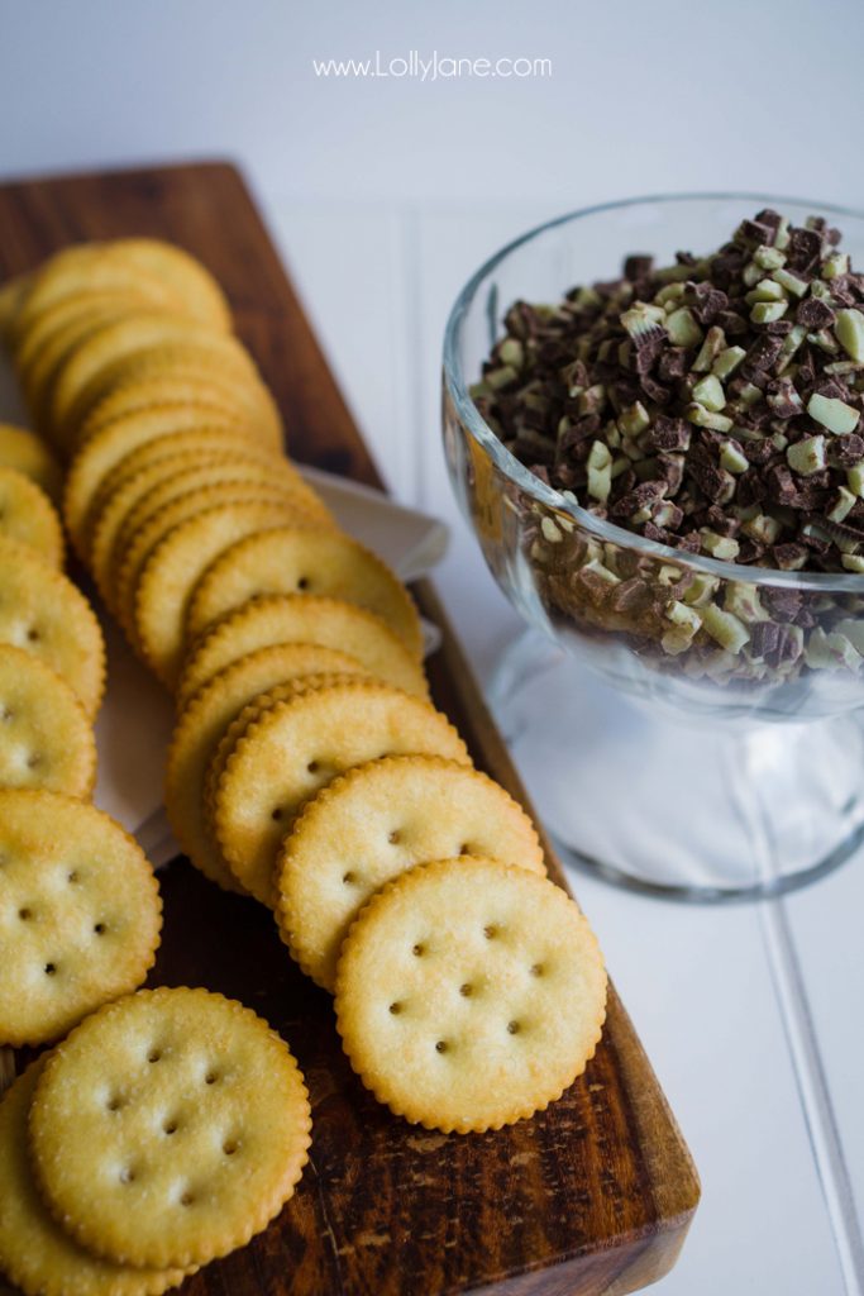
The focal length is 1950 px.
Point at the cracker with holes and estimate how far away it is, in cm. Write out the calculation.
Position in the image: (170, 1129)
Opposite edges: (58, 1218), (278, 1038)
Size in the image = sqrt((278 - 58)**2 + (1218 - 1038)**2) = 284 px
True size ~ 4.6 cm
Distance from the camera = focal length * true size / size in the image = 1950 * 4.6 / 284 = 31.6 cm
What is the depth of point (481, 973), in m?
0.333
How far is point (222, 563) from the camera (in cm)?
38.8
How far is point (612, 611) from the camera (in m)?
0.341
